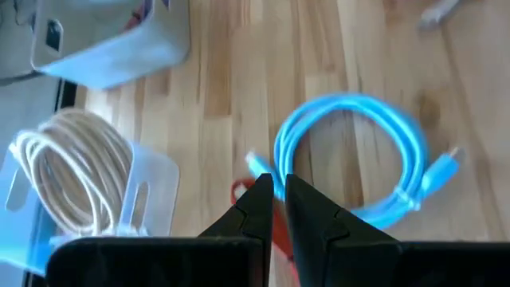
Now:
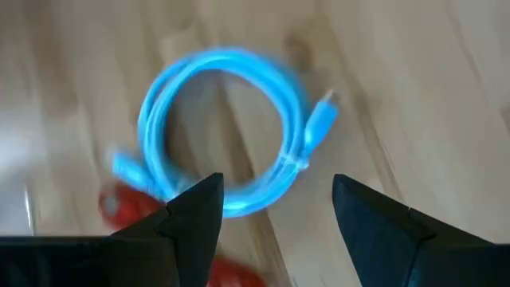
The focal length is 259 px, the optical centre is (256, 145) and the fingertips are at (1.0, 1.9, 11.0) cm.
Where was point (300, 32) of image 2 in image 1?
[432, 93]
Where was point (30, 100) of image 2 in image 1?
[197, 105]
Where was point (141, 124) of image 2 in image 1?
[278, 142]
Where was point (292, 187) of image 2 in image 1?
[399, 223]
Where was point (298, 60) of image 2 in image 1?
[425, 116]
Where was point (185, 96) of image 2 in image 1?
[318, 128]
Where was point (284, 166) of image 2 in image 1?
[396, 202]
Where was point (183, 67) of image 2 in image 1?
[322, 104]
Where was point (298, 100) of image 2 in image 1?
[421, 150]
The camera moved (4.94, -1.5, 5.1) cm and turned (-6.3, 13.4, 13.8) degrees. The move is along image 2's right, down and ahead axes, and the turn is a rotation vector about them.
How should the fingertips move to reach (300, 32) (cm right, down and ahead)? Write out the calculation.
Same point in image 1: (432, 93)
Lens distortion: small
Corrected for the turn = (432, 93) rotated by (6.3, -13.4, -13.8) degrees = (341, 40)
Disparity in x = 341 - 300 = 41 px
Pixels from centre = 341 - 256 = 85 px
Depth = (focal length * move right - pixels from centre * move ahead) / disparity = (259 * 4.94 - 85 * 5.1) / 41 = (1279.46 - 433.5) / 41 = 845.96 / 41 = 20.6 cm
Right of the camera = (x - centre x) * depth / focal length = (300 - 256) * 20.6 / 259 = 3.5 cm
Down from the camera = (y - centre y) * depth / focal length = (32 - 145) * 20.6 / 259 = -9.0 cm
From the fingertips = (right, down, depth) - fingertips = (3.5, -9.0, 20.6) - (1.0, 1.9, 11.0) = (2.5, -10.9, 9.6) cm
Between the fingers? no
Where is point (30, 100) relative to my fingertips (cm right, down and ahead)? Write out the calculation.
Same point in image 1: (197, 105)
Lens distortion: small
Corrected for the turn = (197, 105) rotated by (6.3, -13.4, -13.8) degrees = (114, 95)
Disparity in x = 114 - 30 = 84 px
Pixels from centre = 114 - 256 = -142 px
Depth = (focal length * move right - pixels from centre * move ahead) / disparity = (259 * 4.94 - (-142) * 5.1) / 84 = (1279.46 - (-724.2)) / 84 = 2003.66 / 84 = 23.9 cm
Right of the camera ≈ -21.2 cm
Down from the camera ≈ -4.2 cm
From the fingertips = (right, down, depth) - fingertips = (-21.2, -4.2, 23.9) - (1.0, 1.9, 11.0) = (-22.2, -6.1, 12.9) cm
Between the fingers? no
